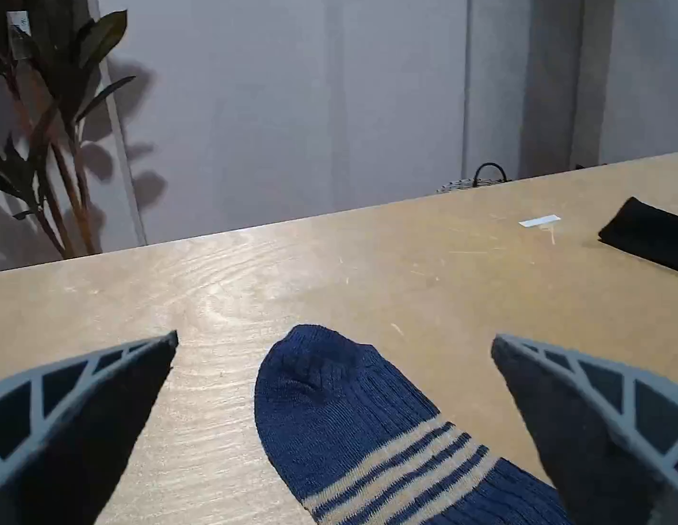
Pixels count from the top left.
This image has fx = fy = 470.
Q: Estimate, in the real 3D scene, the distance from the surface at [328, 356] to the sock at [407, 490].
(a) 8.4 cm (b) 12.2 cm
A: a
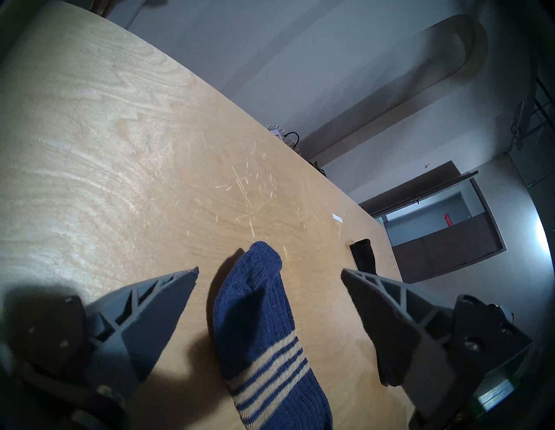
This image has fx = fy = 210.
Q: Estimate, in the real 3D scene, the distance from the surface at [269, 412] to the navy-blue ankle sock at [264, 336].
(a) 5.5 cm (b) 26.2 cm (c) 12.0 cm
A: a
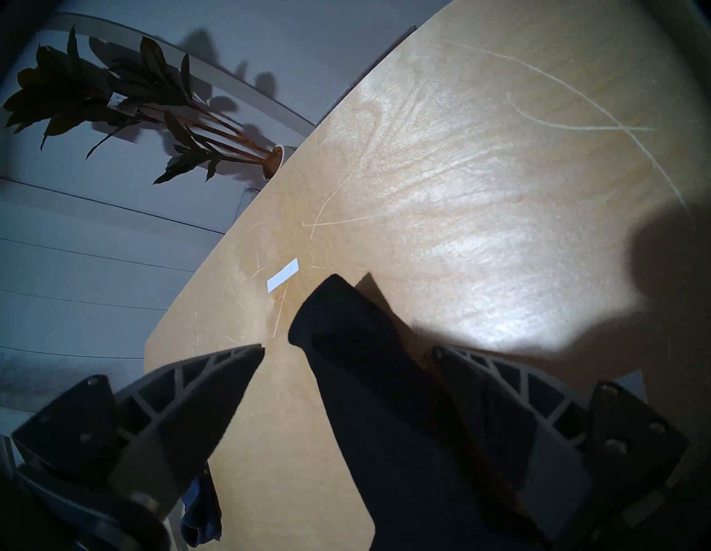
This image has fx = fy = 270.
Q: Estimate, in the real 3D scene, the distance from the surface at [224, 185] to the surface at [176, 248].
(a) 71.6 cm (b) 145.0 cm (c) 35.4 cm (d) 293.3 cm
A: a
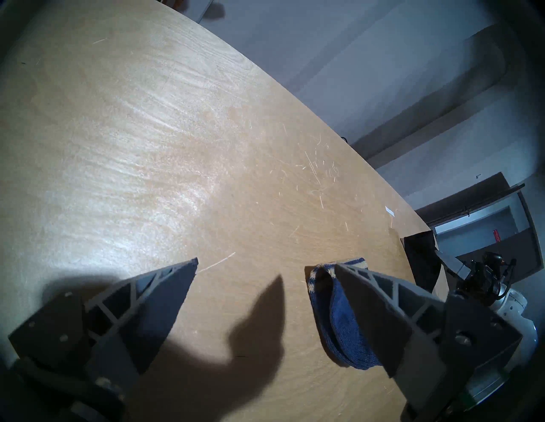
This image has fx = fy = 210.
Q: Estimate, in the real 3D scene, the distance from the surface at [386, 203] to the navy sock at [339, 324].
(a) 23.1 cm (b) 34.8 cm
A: b
